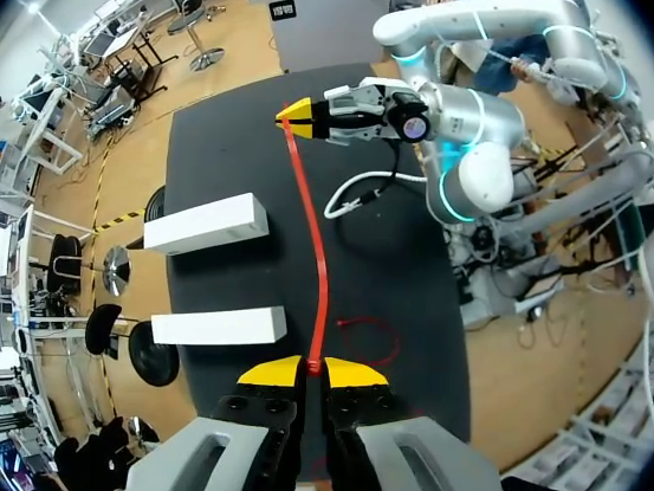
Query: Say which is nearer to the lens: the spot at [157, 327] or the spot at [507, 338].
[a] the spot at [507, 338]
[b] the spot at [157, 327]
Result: [b]
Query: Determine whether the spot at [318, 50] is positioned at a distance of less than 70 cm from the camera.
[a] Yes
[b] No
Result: [b]
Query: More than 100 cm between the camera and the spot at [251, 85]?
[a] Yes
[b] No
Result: [b]
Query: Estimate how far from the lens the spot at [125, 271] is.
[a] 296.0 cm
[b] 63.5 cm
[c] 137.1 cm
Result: [c]
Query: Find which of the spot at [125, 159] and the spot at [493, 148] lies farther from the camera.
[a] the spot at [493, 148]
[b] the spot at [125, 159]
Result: [b]
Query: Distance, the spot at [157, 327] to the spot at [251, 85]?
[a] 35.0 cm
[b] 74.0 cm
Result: [b]
